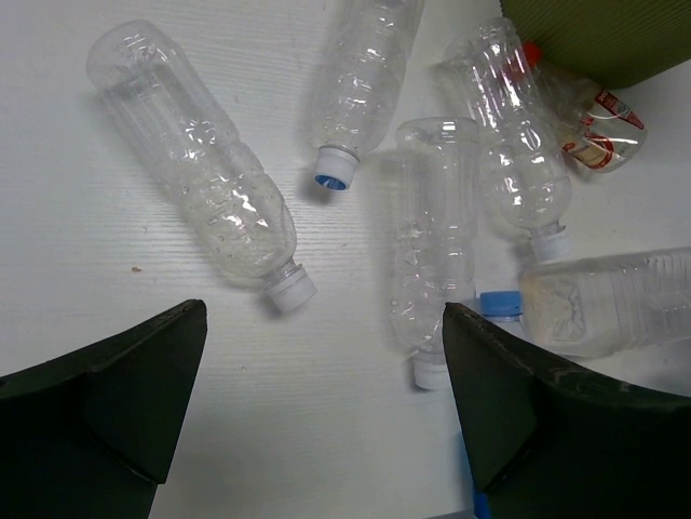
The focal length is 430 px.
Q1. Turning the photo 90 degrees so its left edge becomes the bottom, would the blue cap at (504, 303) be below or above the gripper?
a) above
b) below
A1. a

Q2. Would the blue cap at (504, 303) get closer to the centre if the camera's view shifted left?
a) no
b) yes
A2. a

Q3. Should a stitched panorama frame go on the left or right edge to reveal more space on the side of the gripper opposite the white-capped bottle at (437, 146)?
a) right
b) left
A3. b

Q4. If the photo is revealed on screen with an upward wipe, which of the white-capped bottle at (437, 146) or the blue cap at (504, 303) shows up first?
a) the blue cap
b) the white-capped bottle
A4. a

